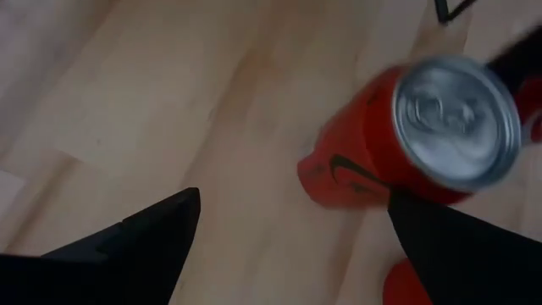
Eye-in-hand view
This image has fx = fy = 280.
The distance from the fingertips to the can seen at x=422, y=136 is 5 centimetres.
